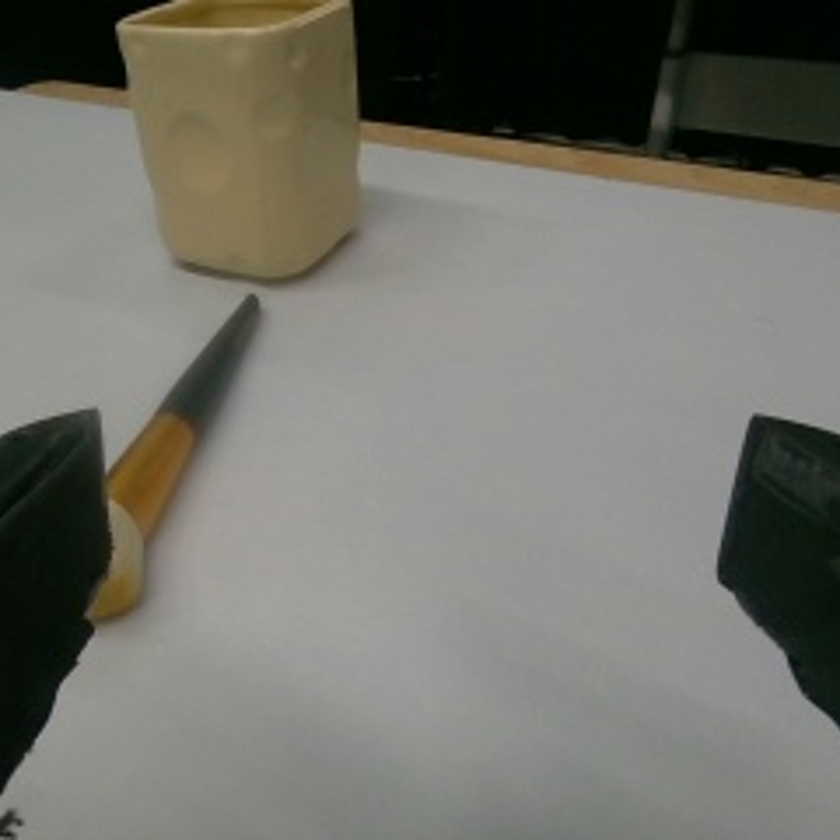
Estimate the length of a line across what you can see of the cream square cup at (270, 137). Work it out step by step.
Actual size ~ 9.8 cm
Endpoints: (141, 145), (357, 132)
Apparent size = sqrt((357 - 141)**2 + (145 - 132)**2) = 216 px
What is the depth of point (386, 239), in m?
0.390
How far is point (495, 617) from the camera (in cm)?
20.3
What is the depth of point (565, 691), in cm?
18.5
